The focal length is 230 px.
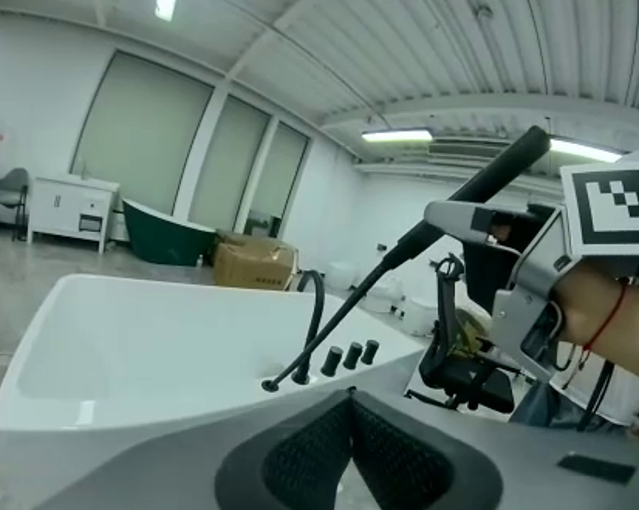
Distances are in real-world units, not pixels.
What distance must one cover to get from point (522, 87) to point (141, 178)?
460.6 centimetres

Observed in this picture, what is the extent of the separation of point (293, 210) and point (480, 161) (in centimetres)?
320.8

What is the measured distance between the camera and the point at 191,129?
3.10 meters

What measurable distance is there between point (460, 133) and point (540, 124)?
3.607 ft

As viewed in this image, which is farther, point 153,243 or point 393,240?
point 393,240

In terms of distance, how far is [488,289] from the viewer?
18.5 centimetres

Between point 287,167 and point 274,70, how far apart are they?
1664 millimetres

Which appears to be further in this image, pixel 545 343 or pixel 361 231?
pixel 361 231

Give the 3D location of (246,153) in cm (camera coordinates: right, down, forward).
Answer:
(-120.8, -166.5, 371.2)

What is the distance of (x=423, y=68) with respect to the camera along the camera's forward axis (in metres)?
1.98

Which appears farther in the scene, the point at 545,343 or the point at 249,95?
the point at 249,95

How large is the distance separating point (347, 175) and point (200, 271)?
3.45m

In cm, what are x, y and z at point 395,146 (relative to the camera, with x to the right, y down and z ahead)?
(134.4, -203.7, 399.0)

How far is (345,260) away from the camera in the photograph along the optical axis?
508.7 cm

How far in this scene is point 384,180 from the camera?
4.67m

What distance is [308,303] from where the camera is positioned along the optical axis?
1404 mm

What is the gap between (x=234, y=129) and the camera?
11.395 ft

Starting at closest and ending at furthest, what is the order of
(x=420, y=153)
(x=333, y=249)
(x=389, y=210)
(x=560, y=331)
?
(x=560, y=331)
(x=420, y=153)
(x=389, y=210)
(x=333, y=249)

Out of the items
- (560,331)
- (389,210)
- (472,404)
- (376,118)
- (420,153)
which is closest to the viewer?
(560,331)

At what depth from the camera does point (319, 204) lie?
4.68 meters

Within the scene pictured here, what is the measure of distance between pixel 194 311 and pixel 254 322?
0.32 meters

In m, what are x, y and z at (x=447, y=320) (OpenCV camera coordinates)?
(0.741, 0.377, 1.192)

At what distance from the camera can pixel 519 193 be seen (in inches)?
109.32
